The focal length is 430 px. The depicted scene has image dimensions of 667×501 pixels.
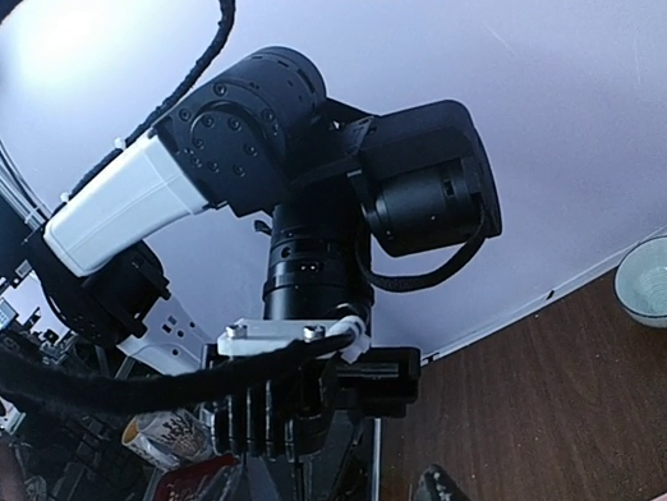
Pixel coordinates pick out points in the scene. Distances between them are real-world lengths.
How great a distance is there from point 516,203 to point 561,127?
0.114 m

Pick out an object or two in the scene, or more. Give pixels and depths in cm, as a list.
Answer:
- pale bowl (663, 277): 38.4 cm

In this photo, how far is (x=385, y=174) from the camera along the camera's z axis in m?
0.199

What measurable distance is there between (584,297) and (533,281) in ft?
0.305

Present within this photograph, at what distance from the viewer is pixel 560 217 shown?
1.696ft

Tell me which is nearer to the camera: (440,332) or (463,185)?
(463,185)

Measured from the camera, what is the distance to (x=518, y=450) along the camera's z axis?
40.0 cm

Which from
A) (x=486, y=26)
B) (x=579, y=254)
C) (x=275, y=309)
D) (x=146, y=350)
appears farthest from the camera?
(x=579, y=254)

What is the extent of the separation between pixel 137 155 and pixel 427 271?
0.435 meters

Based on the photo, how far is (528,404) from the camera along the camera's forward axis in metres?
0.434

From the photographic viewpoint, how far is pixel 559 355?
45.4 centimetres

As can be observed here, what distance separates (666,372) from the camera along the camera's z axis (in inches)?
13.30

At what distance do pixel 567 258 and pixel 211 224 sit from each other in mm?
504

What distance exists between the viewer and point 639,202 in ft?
1.599

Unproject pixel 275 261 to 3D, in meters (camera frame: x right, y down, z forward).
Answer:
(-0.029, 0.006, 0.219)

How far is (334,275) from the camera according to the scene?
21.0 cm

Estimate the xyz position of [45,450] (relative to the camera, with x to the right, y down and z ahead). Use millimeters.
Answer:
(-1967, 1370, 2289)

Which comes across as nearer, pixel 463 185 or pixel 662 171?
pixel 463 185
